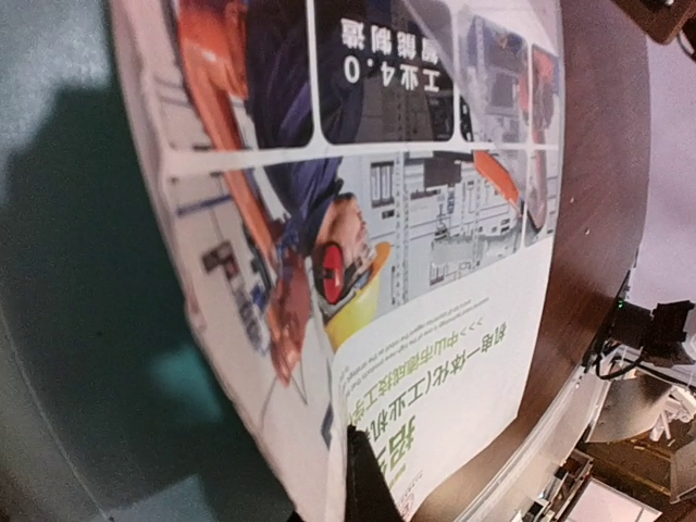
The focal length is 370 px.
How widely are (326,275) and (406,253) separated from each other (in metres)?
0.03

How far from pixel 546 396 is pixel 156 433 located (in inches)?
12.44

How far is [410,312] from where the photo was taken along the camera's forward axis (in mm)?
122

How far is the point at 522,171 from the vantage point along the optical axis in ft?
0.49

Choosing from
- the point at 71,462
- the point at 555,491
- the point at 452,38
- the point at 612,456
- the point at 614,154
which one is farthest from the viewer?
the point at 612,456

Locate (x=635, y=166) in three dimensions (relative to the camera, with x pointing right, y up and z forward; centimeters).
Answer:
(34.6, 10.4, 33.8)

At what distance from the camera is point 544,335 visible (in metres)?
0.22

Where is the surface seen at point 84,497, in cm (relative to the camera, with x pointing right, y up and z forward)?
(-6.7, -6.3, 6.5)

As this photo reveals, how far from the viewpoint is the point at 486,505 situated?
30.6cm

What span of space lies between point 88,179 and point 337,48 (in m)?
0.06

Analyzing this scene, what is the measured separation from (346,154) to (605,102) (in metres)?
0.26

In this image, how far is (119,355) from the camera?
0.07 meters

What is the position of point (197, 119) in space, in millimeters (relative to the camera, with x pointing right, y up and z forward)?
(-29, 27, 66)

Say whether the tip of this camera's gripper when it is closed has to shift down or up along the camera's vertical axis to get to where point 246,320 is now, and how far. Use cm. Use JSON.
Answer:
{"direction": "up", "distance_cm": 3.8}

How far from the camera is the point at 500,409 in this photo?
0.21m

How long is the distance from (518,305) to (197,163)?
0.560 ft

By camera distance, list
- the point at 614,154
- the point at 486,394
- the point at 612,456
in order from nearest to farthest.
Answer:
the point at 486,394 → the point at 614,154 → the point at 612,456

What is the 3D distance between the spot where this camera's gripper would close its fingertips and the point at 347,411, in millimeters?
18

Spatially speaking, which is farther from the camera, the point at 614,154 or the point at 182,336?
the point at 614,154

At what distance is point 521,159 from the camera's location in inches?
5.80

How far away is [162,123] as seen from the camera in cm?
6.2

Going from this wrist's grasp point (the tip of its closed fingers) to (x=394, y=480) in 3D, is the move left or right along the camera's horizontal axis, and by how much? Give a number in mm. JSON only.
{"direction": "right", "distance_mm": 23}

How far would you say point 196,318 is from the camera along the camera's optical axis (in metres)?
0.08

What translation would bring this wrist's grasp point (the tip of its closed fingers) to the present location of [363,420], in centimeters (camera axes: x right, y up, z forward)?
(0.6, -0.5, 2.7)

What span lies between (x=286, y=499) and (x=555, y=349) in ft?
0.77

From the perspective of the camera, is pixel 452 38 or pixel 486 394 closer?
pixel 452 38

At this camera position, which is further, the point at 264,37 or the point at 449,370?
the point at 449,370
